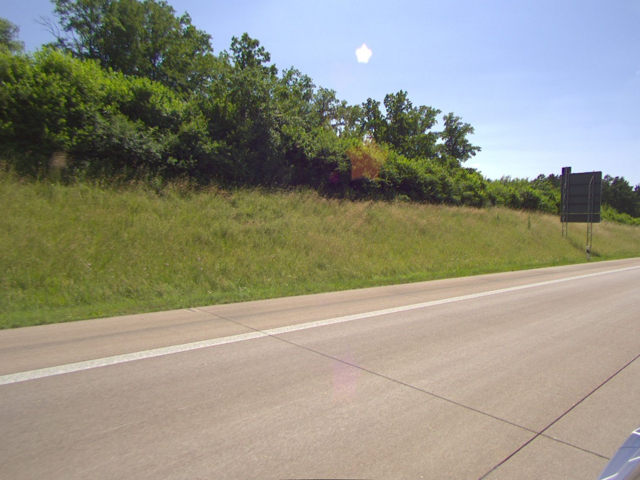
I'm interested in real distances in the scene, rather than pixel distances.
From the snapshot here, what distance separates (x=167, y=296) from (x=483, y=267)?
46.8 ft

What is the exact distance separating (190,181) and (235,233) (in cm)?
452

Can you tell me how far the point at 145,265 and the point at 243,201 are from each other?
7.41m

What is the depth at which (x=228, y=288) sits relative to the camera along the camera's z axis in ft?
37.5

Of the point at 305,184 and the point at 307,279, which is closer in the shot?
the point at 307,279

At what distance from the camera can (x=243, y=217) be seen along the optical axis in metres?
16.9

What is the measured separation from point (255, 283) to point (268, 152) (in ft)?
39.8

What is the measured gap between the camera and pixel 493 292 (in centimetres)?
1054

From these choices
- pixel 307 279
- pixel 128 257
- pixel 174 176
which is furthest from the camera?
pixel 174 176

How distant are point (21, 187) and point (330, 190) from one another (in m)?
14.9

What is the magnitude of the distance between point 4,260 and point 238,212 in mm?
8488

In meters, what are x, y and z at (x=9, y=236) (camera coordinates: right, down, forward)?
(-8.07, -0.10, 10.48)

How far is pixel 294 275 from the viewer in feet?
43.6

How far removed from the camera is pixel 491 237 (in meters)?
26.8

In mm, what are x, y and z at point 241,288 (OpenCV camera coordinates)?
(-2017, 1197, 10327)

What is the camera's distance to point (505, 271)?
16.6m

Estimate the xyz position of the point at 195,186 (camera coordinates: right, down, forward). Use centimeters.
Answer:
(-558, -230, 1792)

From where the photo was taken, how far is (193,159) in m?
18.0

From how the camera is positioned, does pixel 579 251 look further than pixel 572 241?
No

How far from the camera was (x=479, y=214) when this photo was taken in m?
31.8

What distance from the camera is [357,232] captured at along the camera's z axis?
1926 centimetres

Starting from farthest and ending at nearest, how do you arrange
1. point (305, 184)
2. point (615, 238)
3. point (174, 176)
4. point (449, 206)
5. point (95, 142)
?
point (615, 238) > point (449, 206) > point (305, 184) > point (174, 176) > point (95, 142)

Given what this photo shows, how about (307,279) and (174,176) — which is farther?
(174,176)
